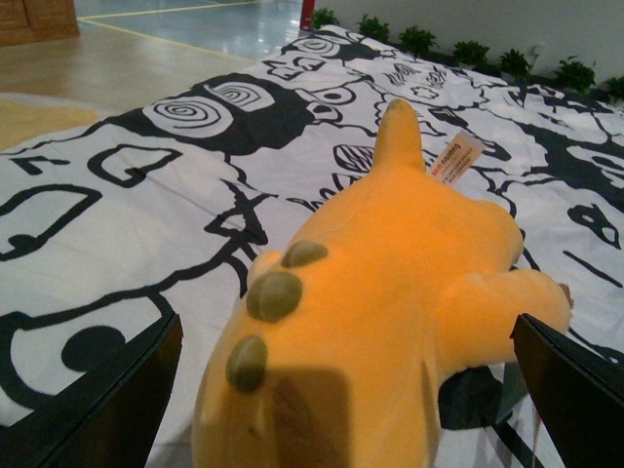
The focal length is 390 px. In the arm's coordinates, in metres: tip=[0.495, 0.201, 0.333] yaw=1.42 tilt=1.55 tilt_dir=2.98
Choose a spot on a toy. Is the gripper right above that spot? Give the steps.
Toy: pixel (389, 284)
Where the gripper would land: (317, 435)
Offset right in the image ≈ 0.028 m
Offset up in the image ≈ 0.056 m
Image right, in the arm's axes = (cos(yaw), sin(yaw)) = (cos(1.42), sin(1.42)) = (0.150, 0.989)
Image up, in the arm's axes = (-sin(yaw), cos(yaw)) = (-0.989, 0.150)
Move = offset right × image right + offset up × image up = 0.028 × (0.150, 0.989) + 0.056 × (-0.989, 0.150) = (-0.051, 0.036) m
Target = tip + move = (0.495, 0.201) + (-0.051, 0.036) = (0.444, 0.237) m
Length of the move = √((-0.051)² + 0.036²) = 0.062 m
Lined up (within 0.02 m)? 0.062 ≥ 0.02, so no
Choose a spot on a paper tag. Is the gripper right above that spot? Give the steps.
Paper tag: pixel (457, 156)
Where the gripper would land: (317, 435)
Offset right in the image ≈ 0.091 m
Offset up in the image ≈ 0.177 m
Image right, in the arm's axes = (cos(yaw), sin(yaw)) = (cos(1.42), sin(1.42)) = (0.150, 0.989)
Image up, in the arm's axes = (-sin(yaw), cos(yaw)) = (-0.989, 0.150)
Move = offset right × image right + offset up × image up = 0.091 × (0.150, 0.989) + 0.177 × (-0.989, 0.150) = (-0.161, 0.117) m
Target = tip + move = (0.495, 0.201) + (-0.161, 0.117) = (0.334, 0.318) m
Length of the move = √((-0.161)² + 0.117²) = 0.199 m
Lined up (within 0.02 m)? 0.199 ≥ 0.02, so no
